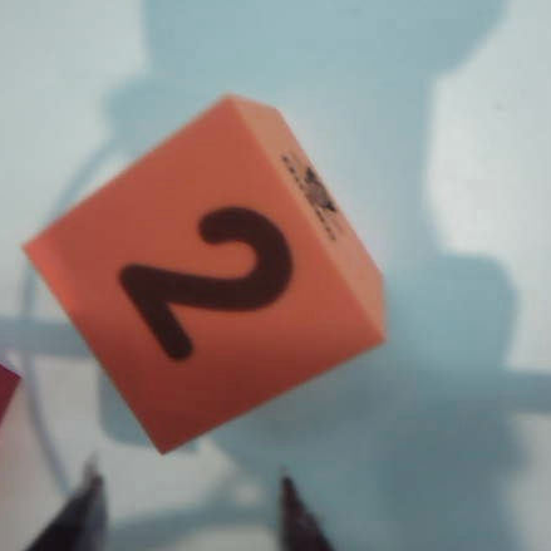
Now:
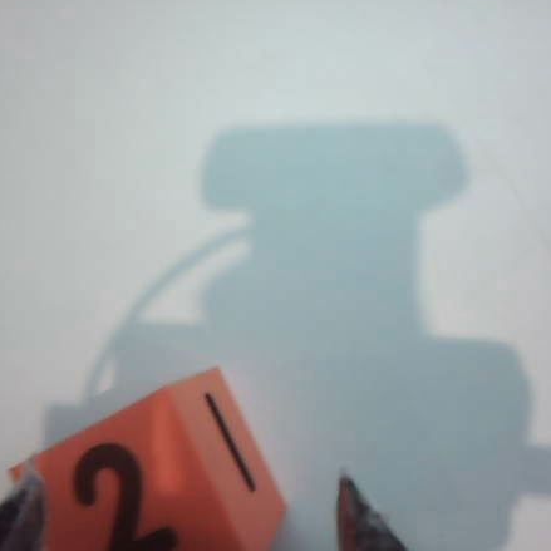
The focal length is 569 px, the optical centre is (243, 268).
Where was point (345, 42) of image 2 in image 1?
out of view
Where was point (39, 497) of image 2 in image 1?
on the gripper
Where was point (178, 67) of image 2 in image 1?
out of view
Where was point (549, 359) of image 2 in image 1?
out of view
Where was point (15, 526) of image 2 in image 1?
on the gripper
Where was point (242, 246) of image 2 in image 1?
out of view
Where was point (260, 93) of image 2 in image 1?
out of view
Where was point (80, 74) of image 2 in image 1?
out of view
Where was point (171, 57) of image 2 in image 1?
out of view
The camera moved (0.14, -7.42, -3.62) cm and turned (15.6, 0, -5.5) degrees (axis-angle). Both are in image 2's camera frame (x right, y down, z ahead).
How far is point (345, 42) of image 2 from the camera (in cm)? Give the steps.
Match in image 1: out of view, so can't triangulate
Depth by eye ≈ 19.1 cm
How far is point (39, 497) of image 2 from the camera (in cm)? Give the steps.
Match in image 1: it moves with the camera, so can't triangulate
Depth by eye ≈ 9.2 cm
